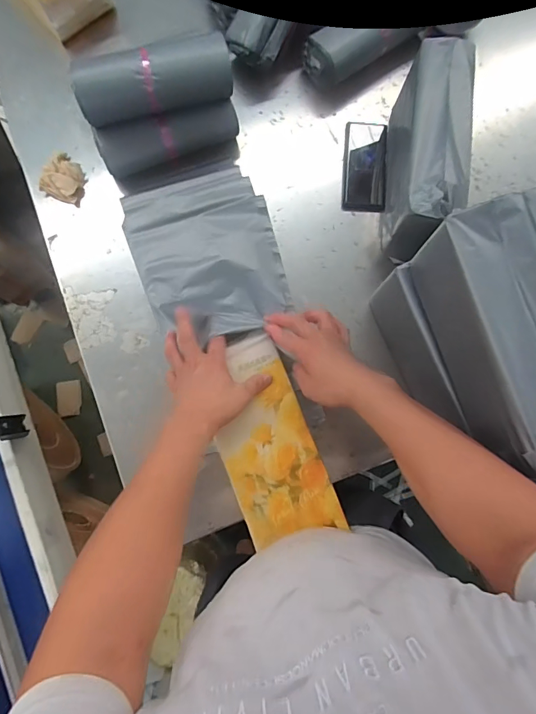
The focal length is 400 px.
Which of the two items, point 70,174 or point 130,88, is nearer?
point 130,88

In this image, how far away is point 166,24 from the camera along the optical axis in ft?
2.751

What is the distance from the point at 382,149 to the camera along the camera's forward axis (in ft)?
2.481

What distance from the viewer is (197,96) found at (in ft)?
2.145

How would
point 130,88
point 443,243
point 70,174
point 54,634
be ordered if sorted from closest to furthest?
point 54,634, point 443,243, point 130,88, point 70,174

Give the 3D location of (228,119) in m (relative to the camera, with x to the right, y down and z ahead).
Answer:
(-0.069, -0.411, 0.700)

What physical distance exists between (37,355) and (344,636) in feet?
5.287

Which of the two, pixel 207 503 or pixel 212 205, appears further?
pixel 212 205

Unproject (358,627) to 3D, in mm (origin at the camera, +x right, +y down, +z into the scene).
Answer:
(59, 176, 263)

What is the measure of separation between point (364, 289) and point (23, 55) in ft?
2.488

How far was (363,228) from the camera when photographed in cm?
74.1

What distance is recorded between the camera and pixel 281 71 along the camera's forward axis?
76.2 cm

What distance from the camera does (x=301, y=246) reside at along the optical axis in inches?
28.57

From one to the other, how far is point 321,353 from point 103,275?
41.9 cm

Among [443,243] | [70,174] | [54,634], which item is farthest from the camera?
[70,174]

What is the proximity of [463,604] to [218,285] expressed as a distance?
0.535 metres

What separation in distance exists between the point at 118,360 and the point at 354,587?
0.519 metres

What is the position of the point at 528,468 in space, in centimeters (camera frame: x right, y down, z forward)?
(27.1, 11.6, 41.9)

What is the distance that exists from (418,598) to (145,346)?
1.806ft

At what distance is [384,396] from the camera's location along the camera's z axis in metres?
0.491

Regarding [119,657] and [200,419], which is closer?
[119,657]

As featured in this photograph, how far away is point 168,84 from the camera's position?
625 millimetres

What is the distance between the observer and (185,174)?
739 millimetres
